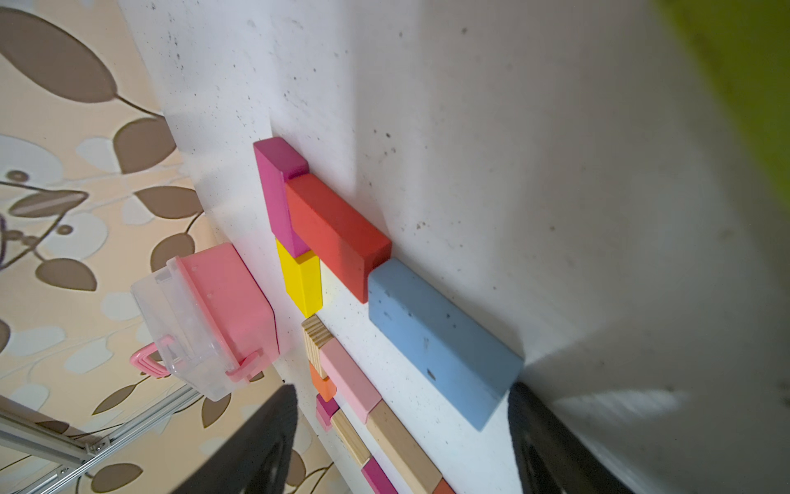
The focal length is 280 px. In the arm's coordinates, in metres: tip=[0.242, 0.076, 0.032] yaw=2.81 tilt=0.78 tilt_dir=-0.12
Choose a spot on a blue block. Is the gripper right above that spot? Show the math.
Blue block: at (465, 361)
Where the gripper would land: (428, 371)
Error right in the picture ≈ 0.012 m
Error up in the picture ≈ 0.017 m
Picture right, in the arm's axes = (cos(yaw), sin(yaw)) = (cos(2.81), sin(2.81)) = (-0.946, 0.326)
Picture up, in the arm's axes = (-sin(yaw), cos(yaw)) = (-0.326, -0.946)
Move = error right × picture right + error up × picture up = 0.012 × (-0.946, 0.326) + 0.017 × (-0.326, -0.946) = (-0.017, -0.012) m
New position = tip + move = (0.242, 0.076) + (-0.017, -0.012) = (0.225, 0.064) m
Length of the move = √((-0.017)² + (-0.012)²) = 0.021 m
Lined up (within 0.02 m)? 0.021 ≥ 0.02, so no
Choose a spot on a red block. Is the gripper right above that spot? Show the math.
Red block: at (349, 244)
Where the gripper would land: (428, 371)
Error right in the picture ≈ -0.044 m
Error up in the picture ≈ 0.032 m
Picture right, in the arm's axes = (cos(yaw), sin(yaw)) = (cos(2.81), sin(2.81)) = (-0.946, 0.326)
Picture up, in the arm's axes = (-sin(yaw), cos(yaw)) = (-0.326, -0.946)
Move = error right × picture right + error up × picture up = -0.044 × (-0.946, 0.326) + 0.032 × (-0.326, -0.946) = (0.031, -0.045) m
New position = tip + move = (0.242, 0.076) + (0.031, -0.045) = (0.273, 0.031) m
Length of the move = √(0.031² + (-0.045)²) = 0.055 m
Lined up (within 0.02 m)? 0.055 ≥ 0.02, so no
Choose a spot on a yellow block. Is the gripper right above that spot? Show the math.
Yellow block: at (303, 268)
Where the gripper would land: (428, 371)
Error right in the picture ≈ -0.107 m
Error up in the picture ≈ -0.019 m, after correcting for the viewing angle (in raw pixels, the point is above the landing spot)
Picture right, in the arm's axes = (cos(yaw), sin(yaw)) = (cos(2.81), sin(2.81)) = (-0.946, 0.326)
Picture up, in the arm's axes = (-sin(yaw), cos(yaw)) = (-0.326, -0.946)
Move = error right × picture right + error up × picture up = -0.107 × (-0.946, 0.326) + (-0.019) × (-0.326, -0.946) = (0.107, -0.017) m
New position = tip + move = (0.242, 0.076) + (0.107, -0.017) = (0.349, 0.059) m
Length of the move = √(0.107² + (-0.017)²) = 0.108 m
Lined up (within 0.02 m)? 0.108 ≥ 0.02, so no
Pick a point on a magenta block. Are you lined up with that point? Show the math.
Magenta block: at (281, 163)
Where the gripper would land: (428, 371)
Error right in the picture ≈ -0.101 m
Error up in the picture ≈ 0.048 m
Picture right, in the arm's axes = (cos(yaw), sin(yaw)) = (cos(2.81), sin(2.81)) = (-0.946, 0.326)
Picture up, in the arm's axes = (-sin(yaw), cos(yaw)) = (-0.326, -0.946)
Move = error right × picture right + error up × picture up = -0.101 × (-0.946, 0.326) + 0.048 × (-0.326, -0.946) = (0.080, -0.078) m
New position = tip + move = (0.242, 0.076) + (0.080, -0.078) = (0.322, -0.002) m
Length of the move = √(0.080² + (-0.078)²) = 0.112 m
Lined up (within 0.02 m)? 0.112 ≥ 0.02, so no
